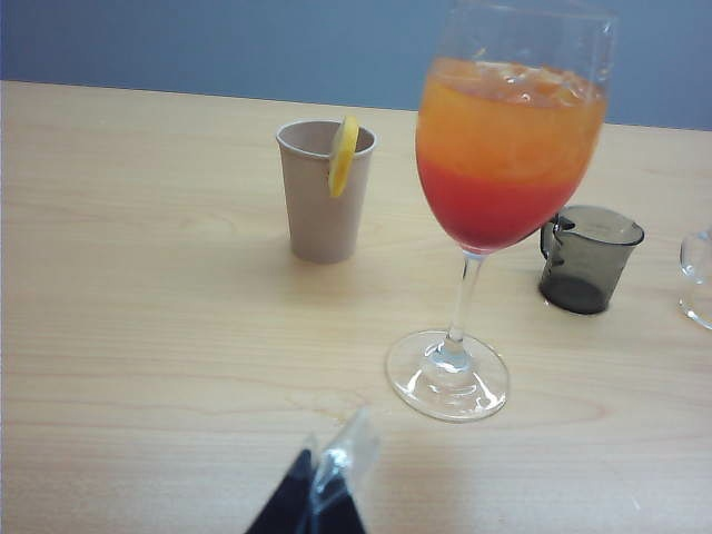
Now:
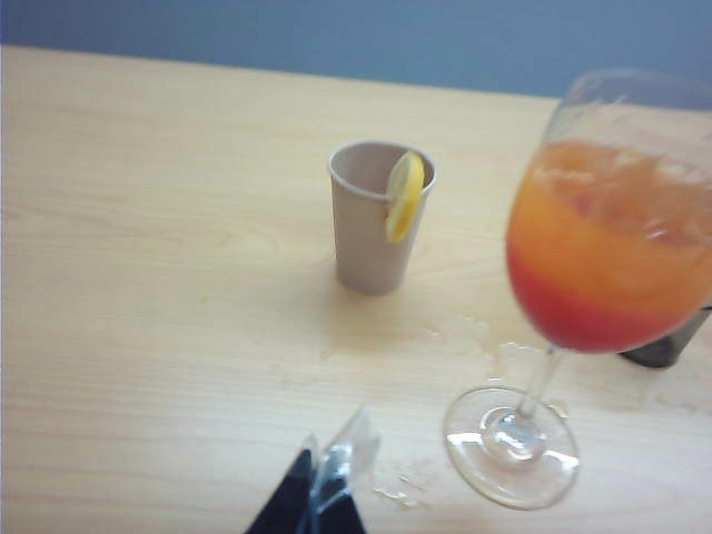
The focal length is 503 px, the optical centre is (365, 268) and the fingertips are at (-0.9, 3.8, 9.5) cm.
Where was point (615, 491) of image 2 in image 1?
[544, 406]
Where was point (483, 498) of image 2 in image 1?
[423, 416]
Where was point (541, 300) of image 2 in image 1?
[448, 194]
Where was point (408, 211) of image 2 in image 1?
[344, 160]
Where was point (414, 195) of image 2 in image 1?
[348, 145]
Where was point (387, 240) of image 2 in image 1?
[331, 195]
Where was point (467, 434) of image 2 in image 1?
[408, 365]
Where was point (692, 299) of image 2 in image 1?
[579, 163]
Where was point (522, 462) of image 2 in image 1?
[457, 384]
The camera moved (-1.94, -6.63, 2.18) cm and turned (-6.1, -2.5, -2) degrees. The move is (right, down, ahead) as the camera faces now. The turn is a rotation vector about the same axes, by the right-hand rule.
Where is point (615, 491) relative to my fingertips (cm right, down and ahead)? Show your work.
In image 1: (544, 406)
Lens distortion: small
Corrected for the turn = (544, 406) rotated by (6.1, 2.5, 2) degrees = (561, 358)
Shift in y = 358 - 491 = -133 px
Pixels from centre = 358 - 268 = 90 px
Depth = (focal length · move down - pixels from centre · move ahead) / shift = (503 · (-6.63) - 90 · 2.18) / (-133) = (-3334.89 - 196.2) / (-133) = -3531.09 / (-133) = 26.5 cm
Right of the camera ≈ 13.1 cm
Down from the camera ≈ 11.6 cm
From the fingertips = (right, down, depth) - fingertips = (13.1, 11.6, 26.5) - (-0.9, 3.8, 9.5) = (14.0, 7.8, 17.0) cm
Between the fingers? no
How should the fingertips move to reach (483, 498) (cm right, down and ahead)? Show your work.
In image 1: (423, 416)
Lens distortion: small
Corrected for the turn = (423, 416) rotated by (6.1, 2.5, 2) degrees = (439, 362)
Shift in y = 362 - 498 = -136 px
Pixels from centre = 362 - 268 = 94 px
Depth = (focal length · move down - pixels from centre · move ahead) / shift = (503 · (-6.63) - 94 · 2.18) / (-136) = (-3334.89 - 204.92) / (-136) = -3539.81 / (-136) = 26.0 cm
Right of the camera = (x - centre x) · depth / focal length = (483 - 365) · 26.0 / 503 = 6.1 cm
Down from the camera = (y - centre y) · depth / focal length = (498 - 268) · 26.0 / 503 = 11.9 cm
From the fingertips = (right, down, depth) - fingertips = (6.1, 11.9, 26.0) - (-0.9, 3.8, 9.5) = (7.0, 8.1, 16.5) cm
Between the fingers? no
